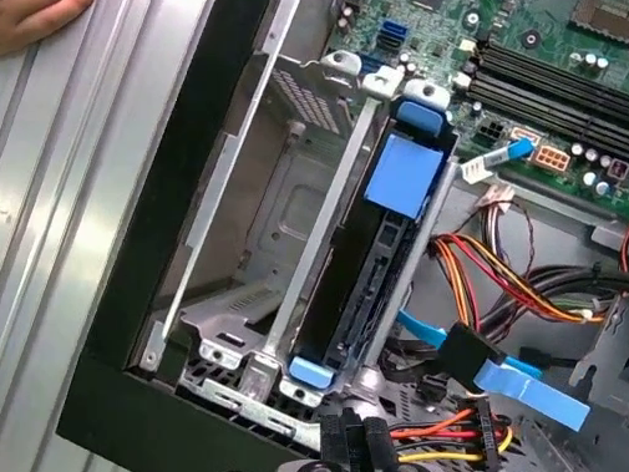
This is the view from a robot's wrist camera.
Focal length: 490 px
Tell me how far it is between the disk @ <380, 254> and the spot at <522, 446>. (in inches) Answer in JSON. Answer: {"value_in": 6.9}
Which one is deeper in the image, the disk @ <380, 254> or the spot at <615, 101>? Answer in JSON. Answer: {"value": "spot at <615, 101>"}
From this vantage point, how far off is the spot at <522, 446> in inches? Answer in JSON. Answer: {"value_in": 11.0}
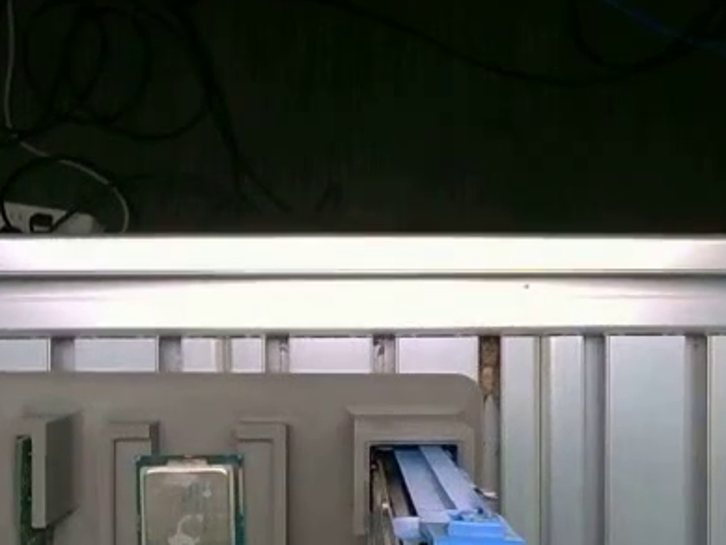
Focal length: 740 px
Tell me how far it is between the spot at <525, 478> and the spot at <456, 243>. (in inches) Answer in JSON. Answer: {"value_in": 3.6}
Which one is deeper in the image, the spot at <527, 389> or the spot at <502, 109>? Answer in JSON. Answer: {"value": "spot at <502, 109>"}
From this vantage point, how far off is the spot at <525, 478> in inches? Answer in JSON. Answer: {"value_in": 10.7}
